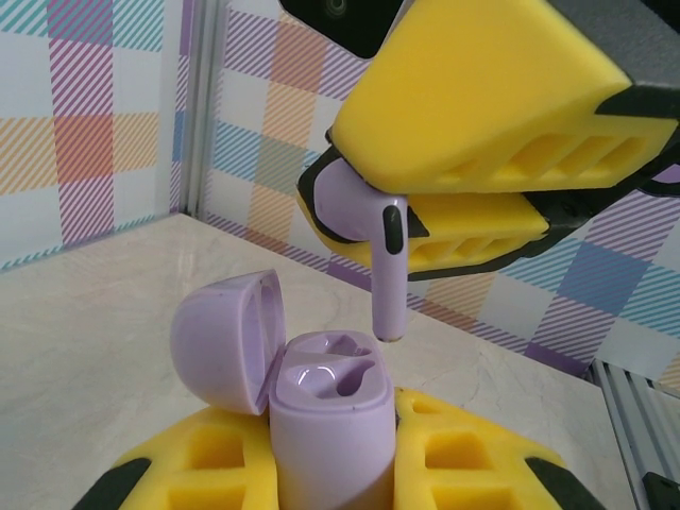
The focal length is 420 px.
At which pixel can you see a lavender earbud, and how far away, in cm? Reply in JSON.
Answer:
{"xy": [387, 266], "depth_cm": 6.9}

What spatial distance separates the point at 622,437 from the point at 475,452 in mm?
545

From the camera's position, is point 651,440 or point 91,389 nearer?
point 91,389

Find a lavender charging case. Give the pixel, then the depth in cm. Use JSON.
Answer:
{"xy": [325, 414], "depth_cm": 5.7}

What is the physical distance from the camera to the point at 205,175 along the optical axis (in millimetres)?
779

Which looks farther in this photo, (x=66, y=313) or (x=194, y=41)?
(x=194, y=41)

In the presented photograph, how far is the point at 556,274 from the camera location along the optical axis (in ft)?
1.993

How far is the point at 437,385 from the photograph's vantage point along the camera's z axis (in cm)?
48.3

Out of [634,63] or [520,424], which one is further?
[520,424]

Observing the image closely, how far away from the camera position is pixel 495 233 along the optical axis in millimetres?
97

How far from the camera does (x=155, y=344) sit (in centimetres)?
43.6

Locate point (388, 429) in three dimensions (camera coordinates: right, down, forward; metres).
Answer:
(0.008, 0.025, 0.060)

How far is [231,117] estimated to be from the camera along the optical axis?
2.397 feet

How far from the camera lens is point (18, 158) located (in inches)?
19.22

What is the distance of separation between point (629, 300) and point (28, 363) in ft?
2.380

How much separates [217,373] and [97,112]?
0.627 meters

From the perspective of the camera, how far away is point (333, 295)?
0.610 meters

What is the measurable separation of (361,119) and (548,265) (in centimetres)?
62.7

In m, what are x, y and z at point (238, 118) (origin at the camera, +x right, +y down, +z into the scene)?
(-0.166, -0.241, 0.726)
